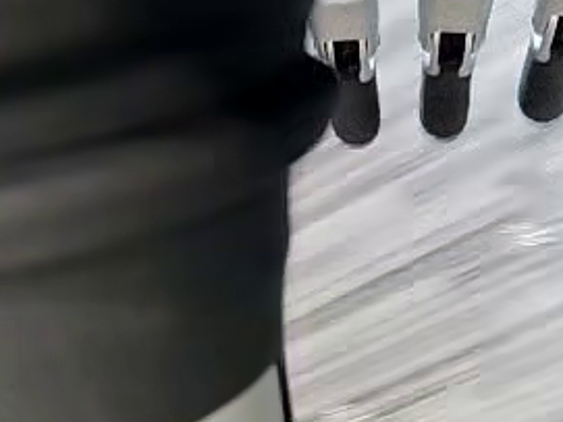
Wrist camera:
Prompt: How far from pixel (401,267) is pixel (480,127) (inches)?
Response: 5.6 in.

Prompt: ok so pixel (325,9) and pixel (480,127), which one is further away from the camera in this shot
Response: Pixel (480,127).

Prompt: Find the distance between pixel (9,40) and the camera. Use inches.
Response: 2.0 in.

Prompt: Along the camera's optical axis, how much farther is pixel (406,296) than pixel (302,15) (inches)?
Response: 19.3 in.

